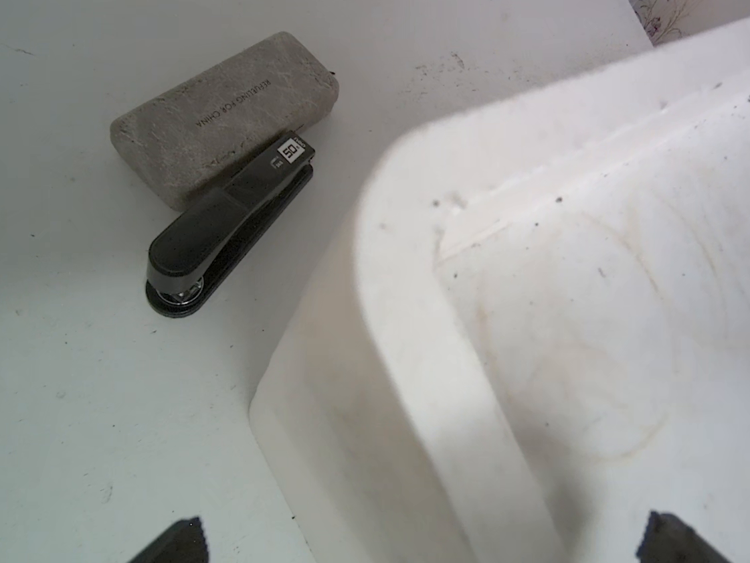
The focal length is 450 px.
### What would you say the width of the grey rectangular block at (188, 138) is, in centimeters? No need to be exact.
It's about 7 cm across.

